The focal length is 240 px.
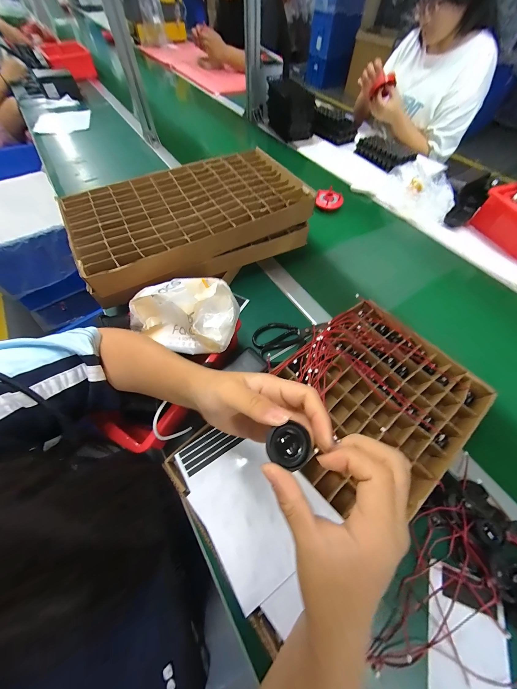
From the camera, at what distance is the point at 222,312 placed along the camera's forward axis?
0.352 metres

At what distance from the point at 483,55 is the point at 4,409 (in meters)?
1.584

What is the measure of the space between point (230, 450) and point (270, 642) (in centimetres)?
18.4

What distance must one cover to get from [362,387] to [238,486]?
240mm

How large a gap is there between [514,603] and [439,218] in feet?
2.509

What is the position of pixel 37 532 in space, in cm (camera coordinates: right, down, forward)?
(-15.4, 13.0, 16.5)

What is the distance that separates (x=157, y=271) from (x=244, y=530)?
39.9cm

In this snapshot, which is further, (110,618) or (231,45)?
(231,45)

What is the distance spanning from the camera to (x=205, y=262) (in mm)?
439

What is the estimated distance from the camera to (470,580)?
285 mm

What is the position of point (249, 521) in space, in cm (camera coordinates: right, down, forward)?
(-1.1, 21.3, 28.7)

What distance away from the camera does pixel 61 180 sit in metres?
0.880

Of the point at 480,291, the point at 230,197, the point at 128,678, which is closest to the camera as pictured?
the point at 128,678

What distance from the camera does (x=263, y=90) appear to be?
3.205ft

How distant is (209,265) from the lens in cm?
45.0

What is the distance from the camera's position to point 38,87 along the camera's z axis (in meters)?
1.024

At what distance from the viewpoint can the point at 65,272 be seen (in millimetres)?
970

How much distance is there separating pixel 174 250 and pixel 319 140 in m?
0.974

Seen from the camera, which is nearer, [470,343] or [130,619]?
[130,619]

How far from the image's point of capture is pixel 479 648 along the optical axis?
0.263m

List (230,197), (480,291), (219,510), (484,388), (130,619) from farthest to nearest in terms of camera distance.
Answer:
1. (480,291)
2. (230,197)
3. (484,388)
4. (219,510)
5. (130,619)

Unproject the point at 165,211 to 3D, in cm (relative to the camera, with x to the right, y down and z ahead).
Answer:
(-17.3, -24.7, 44.2)

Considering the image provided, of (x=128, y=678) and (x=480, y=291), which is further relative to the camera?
(x=480, y=291)
